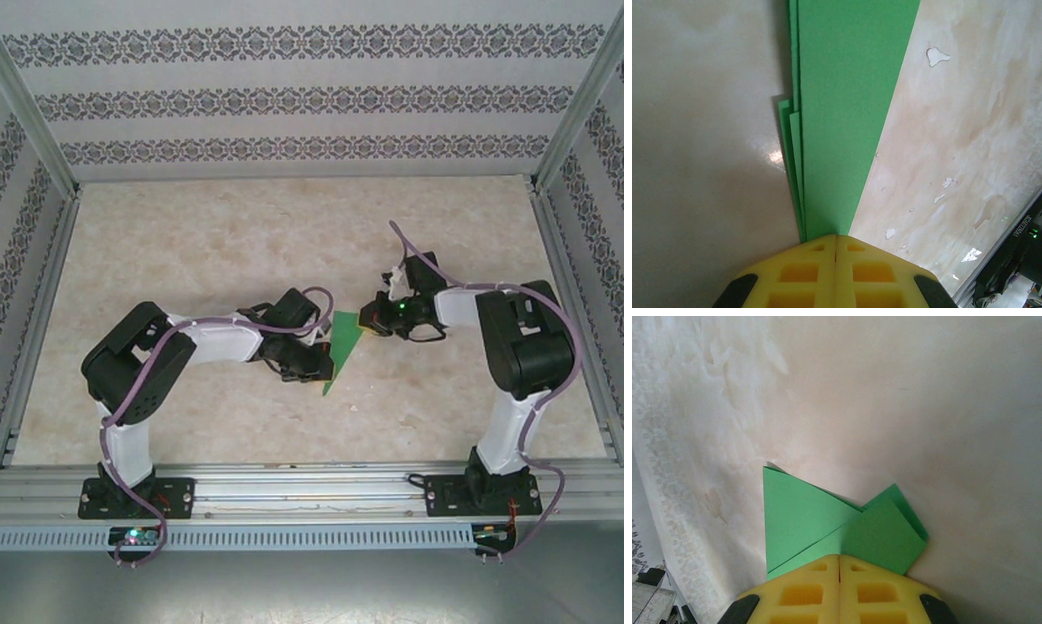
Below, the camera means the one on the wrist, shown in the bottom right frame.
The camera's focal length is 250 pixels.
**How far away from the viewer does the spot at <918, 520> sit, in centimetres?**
Looks like 6.6 centimetres.

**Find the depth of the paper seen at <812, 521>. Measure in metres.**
0.101 metres from the camera.

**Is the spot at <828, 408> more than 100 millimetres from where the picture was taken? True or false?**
False

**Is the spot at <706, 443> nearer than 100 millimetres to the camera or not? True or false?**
False

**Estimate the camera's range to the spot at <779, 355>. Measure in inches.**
The spot at <779, 355> sits about 3.6 inches away.

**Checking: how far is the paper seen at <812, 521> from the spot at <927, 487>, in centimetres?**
Looks like 5.3 centimetres.

